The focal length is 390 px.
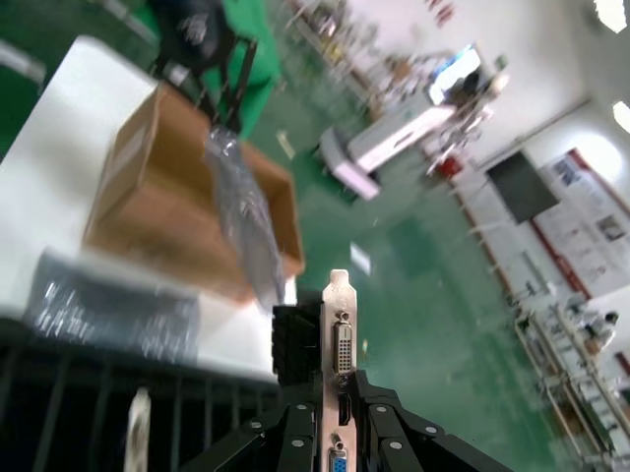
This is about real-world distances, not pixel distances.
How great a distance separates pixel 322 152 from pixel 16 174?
3055 mm

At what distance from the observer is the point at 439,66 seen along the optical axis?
5.902 m

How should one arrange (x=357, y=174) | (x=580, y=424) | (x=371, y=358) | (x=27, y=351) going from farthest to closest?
1. (x=580, y=424)
2. (x=357, y=174)
3. (x=371, y=358)
4. (x=27, y=351)

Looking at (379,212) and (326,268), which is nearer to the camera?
(326,268)

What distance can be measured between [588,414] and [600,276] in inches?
76.97

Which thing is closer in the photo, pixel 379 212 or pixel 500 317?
pixel 379 212

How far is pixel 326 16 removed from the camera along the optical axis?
17.483 ft

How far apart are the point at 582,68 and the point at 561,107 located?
2.118 ft

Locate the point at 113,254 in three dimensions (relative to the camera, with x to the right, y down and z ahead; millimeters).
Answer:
(-306, 24, 577)

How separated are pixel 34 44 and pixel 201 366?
1885 mm

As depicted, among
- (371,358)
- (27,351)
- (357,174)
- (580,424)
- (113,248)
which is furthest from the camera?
(580,424)

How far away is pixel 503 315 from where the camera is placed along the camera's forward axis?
5825 mm

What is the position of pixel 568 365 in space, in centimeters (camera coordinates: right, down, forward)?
(333.3, 168.4, 505.9)

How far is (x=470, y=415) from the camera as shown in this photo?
3.196 m

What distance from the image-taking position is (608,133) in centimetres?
615.3

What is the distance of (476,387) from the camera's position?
11.952 feet

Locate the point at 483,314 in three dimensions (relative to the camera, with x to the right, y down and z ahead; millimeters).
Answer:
(2214, 1006, 5102)

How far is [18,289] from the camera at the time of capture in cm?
46.2

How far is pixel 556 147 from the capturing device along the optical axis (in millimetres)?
6571

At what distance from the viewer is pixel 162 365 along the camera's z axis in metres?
0.402

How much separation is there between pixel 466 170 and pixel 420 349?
16.479 ft

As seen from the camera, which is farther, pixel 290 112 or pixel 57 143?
pixel 290 112

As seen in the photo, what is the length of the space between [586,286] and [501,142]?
286.2 cm
